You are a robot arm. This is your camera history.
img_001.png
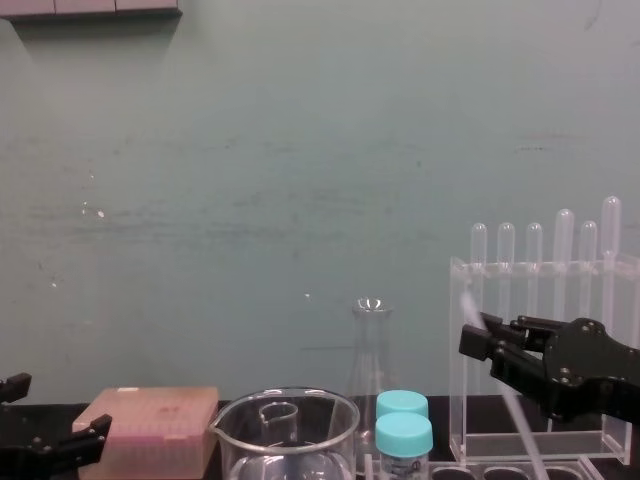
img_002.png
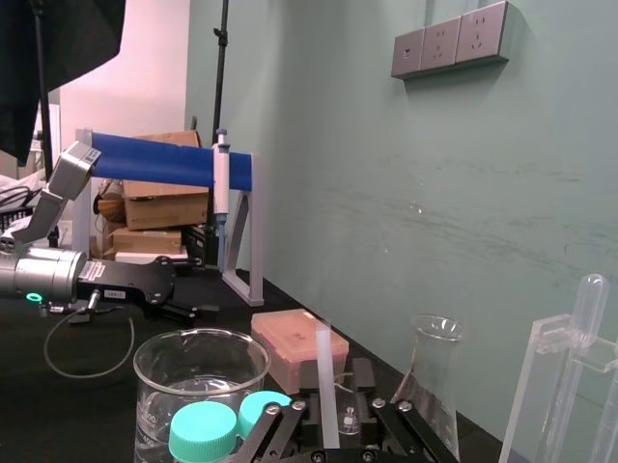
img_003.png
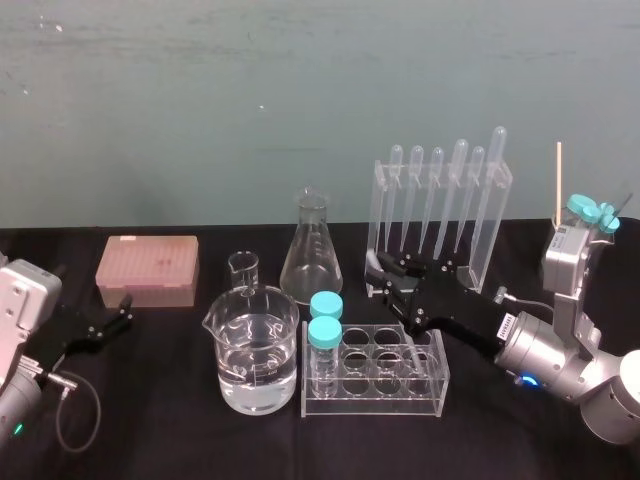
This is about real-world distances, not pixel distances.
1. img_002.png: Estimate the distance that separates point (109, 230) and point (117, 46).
1188mm
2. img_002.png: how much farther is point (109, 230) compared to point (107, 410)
1699mm
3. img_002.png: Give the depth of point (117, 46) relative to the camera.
1156mm
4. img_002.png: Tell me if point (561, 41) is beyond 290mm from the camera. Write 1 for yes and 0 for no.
1
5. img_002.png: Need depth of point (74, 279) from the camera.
389mm
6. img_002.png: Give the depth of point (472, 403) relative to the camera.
724mm
